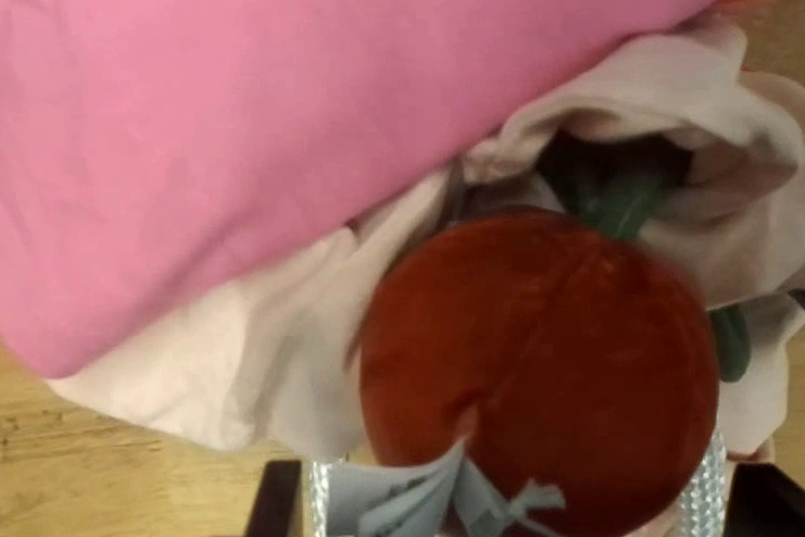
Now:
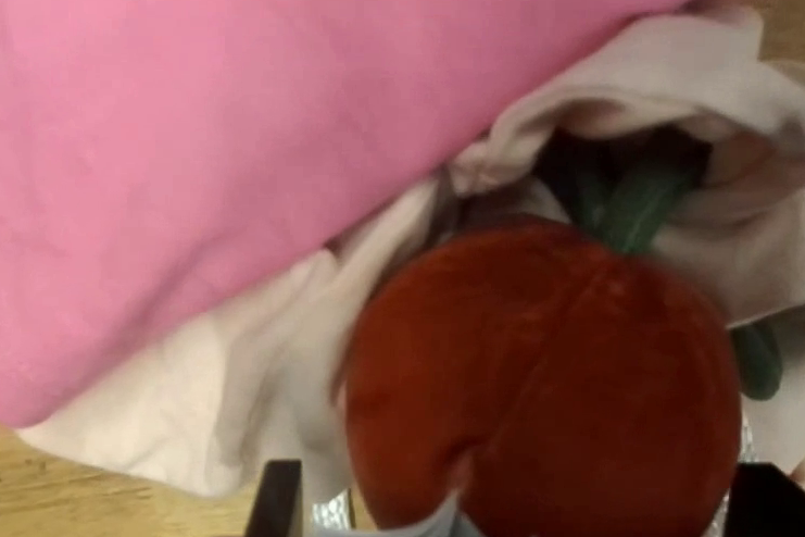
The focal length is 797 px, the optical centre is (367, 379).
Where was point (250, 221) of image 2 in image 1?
[278, 199]
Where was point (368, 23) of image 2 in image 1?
[395, 28]
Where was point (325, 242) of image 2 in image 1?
[346, 221]
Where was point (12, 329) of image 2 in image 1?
[53, 288]
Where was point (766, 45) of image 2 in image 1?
[750, 61]
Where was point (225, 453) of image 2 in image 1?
[241, 411]
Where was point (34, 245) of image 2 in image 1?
[78, 211]
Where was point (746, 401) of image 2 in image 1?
[720, 376]
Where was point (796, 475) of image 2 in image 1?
[760, 453]
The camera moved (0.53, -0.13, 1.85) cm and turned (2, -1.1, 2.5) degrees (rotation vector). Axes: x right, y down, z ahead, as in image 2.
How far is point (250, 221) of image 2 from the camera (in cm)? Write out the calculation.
Match in image 1: (278, 199)
Lens distortion: small
Without the rotation = (278, 199) rotated by (-2, 1.1, -2.5) degrees = (287, 232)
Parallax in x = 287 - 250 = 37 px
Pixels from centre = 287 - 367 = -80 px
Depth = (focal length × move right - pixels from centre × move ahead) / parallax = (797 × 0.53 - (-80) × 1.85) / 37 = (422.41 - (-148)) / 37 = 570.41 / 37 = 15.4 cm
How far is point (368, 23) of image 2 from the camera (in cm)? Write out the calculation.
Match in image 1: (395, 28)
Lens distortion: small
Without the rotation = (395, 28) rotated by (-2, 1.1, -2.5) degrees = (395, 59)
Parallax in y = 59 - 23 = 36 px
Pixels from centre = 59 - 379 = -320 px
Depth = (focal length × move down - pixels from centre × move ahead) / parallax = (797 × (-0.13) - (-320) × 1.85) / 36 = (-103.61 - (-592)) / 36 = 488.39 / 36 = 13.6 cm
